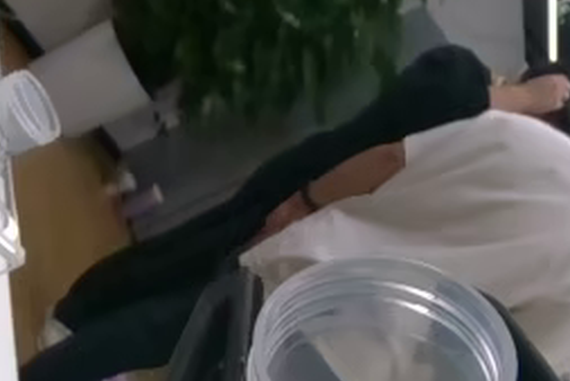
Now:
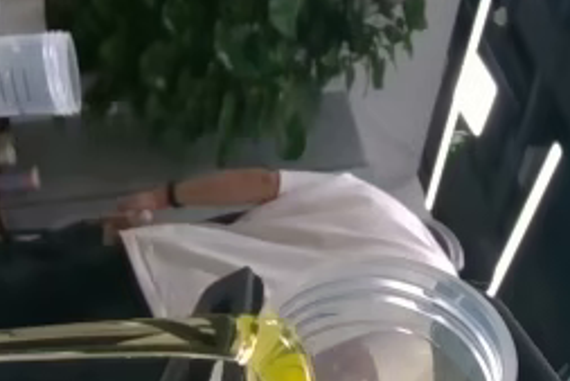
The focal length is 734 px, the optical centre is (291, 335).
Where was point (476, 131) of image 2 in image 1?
out of view
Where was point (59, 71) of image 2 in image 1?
[29, 109]
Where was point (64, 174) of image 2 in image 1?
[181, 183]
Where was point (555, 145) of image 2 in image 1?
out of view
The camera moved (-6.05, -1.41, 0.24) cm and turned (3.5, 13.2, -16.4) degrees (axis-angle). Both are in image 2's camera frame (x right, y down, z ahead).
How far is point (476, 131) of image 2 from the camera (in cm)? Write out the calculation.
In image 1: out of view, so can't triangulate
Depth ≈ 601.4 cm
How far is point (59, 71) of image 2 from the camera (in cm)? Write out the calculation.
In image 1: (29, 109)
Lens distortion: small
With the camera's turn undone = (29, 109) rotated by (-3.5, -13.2, 16.4) degrees = (-93, 41)
Parallax in x = -93 - 59 = -152 px
Pixels from centre = -93 - 291 = -384 px
Depth = (focal length × move right - pixels from centre × move ahead) / parallax = (734 × (-6.05) - (-384) × 0.24) / (-152) = (-4440.7 - (-92.16)) / (-152) = -4348.54 / (-152) = 28.6 cm
